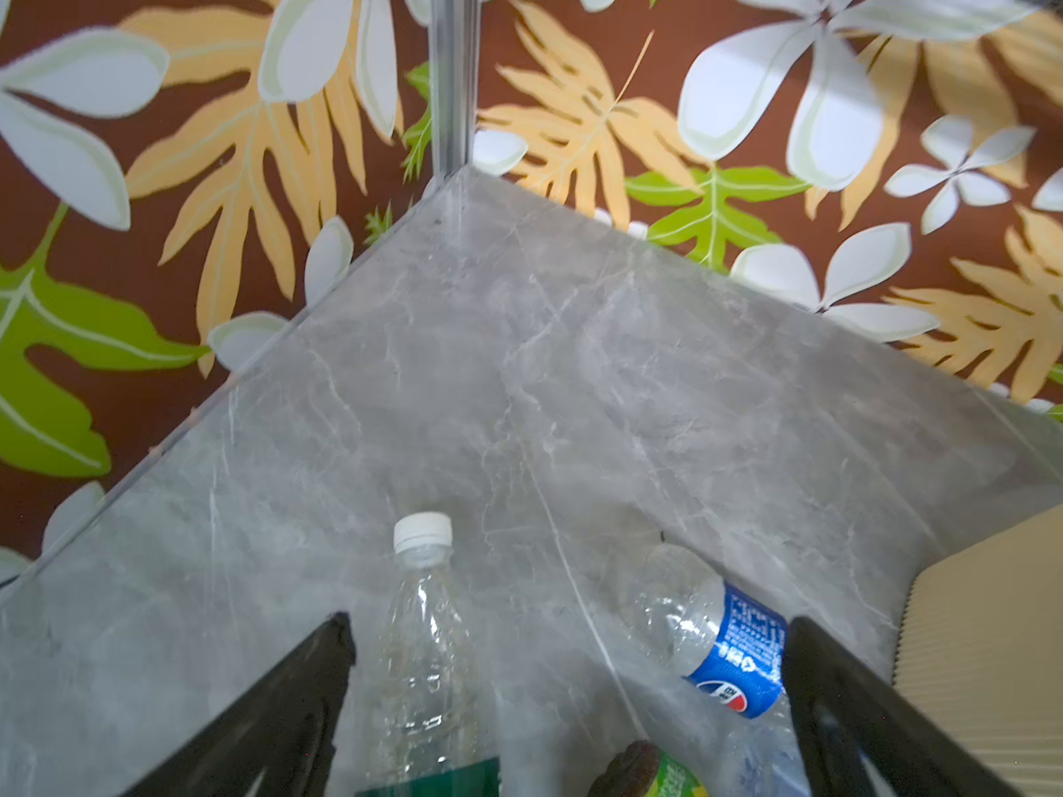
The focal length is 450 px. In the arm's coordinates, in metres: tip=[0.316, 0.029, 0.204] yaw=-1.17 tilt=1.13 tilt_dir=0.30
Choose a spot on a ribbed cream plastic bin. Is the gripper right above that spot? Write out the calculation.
Ribbed cream plastic bin: at (1052, 657)
Where the gripper would land: (483, 719)
Offset right in the picture ≈ 0.264 m
Offset up in the picture ≈ 0.017 m
Picture right, in the arm's axes = (cos(yaw), sin(yaw)) = (cos(-1.17), sin(-1.17)) = (0.390, -0.921)
Picture up, in the arm's axes = (-sin(yaw), cos(yaw)) = (0.921, 0.390)
Move = offset right × picture right + offset up × picture up = 0.264 × (0.390, -0.921) + 0.017 × (0.921, 0.390) = (0.119, -0.237) m
Target = tip + move = (0.316, 0.029) + (0.119, -0.237) = (0.435, -0.208) m
Length of the move = √(0.119² + (-0.237)²) = 0.265 m
Lined up (within 0.02 m)? 0.265 ≥ 0.02, so no
